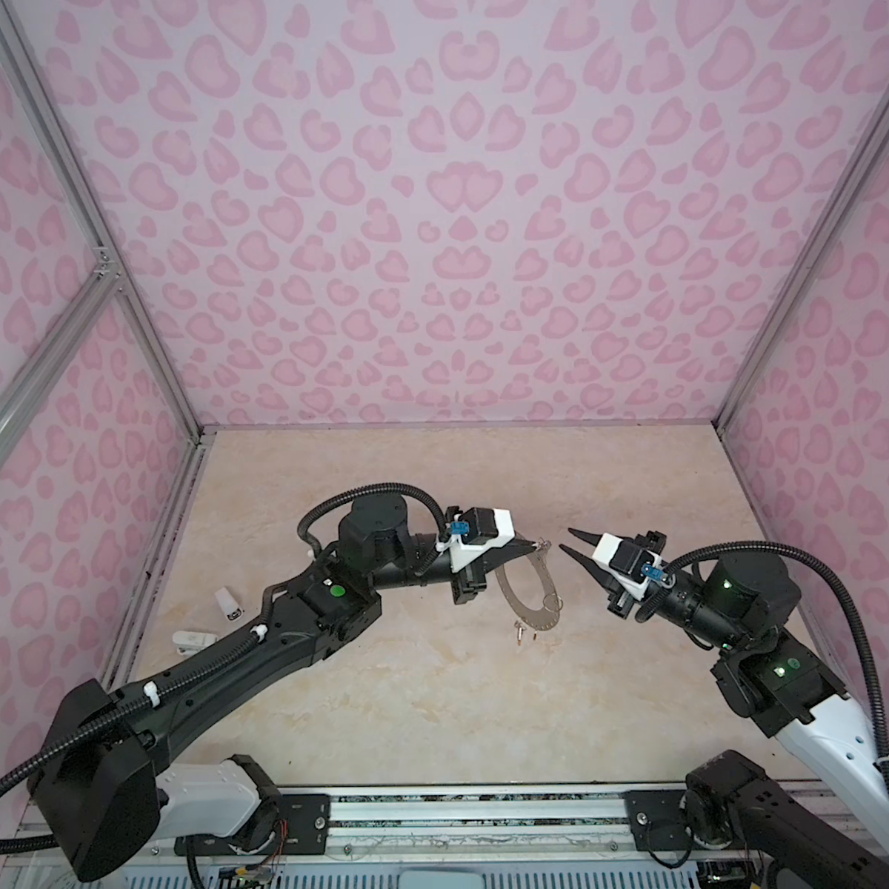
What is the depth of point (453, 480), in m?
1.145
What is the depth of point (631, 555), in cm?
52.7
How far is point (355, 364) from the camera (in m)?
1.145
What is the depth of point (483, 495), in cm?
111.6
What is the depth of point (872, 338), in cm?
86.6
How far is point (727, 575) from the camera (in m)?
0.516
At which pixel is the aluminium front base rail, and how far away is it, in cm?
(535, 824), 76.3 cm
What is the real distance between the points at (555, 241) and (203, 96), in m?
0.581
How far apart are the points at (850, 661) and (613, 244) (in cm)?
81.0
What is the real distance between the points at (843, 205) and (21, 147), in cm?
121.8
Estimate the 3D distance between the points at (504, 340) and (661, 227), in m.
0.332
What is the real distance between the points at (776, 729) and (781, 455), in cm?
73.7
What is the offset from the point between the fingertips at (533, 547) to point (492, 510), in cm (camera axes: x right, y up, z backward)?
-5.9, 4.9, 9.6
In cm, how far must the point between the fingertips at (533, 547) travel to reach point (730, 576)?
21.0
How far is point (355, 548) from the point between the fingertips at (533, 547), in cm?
22.2
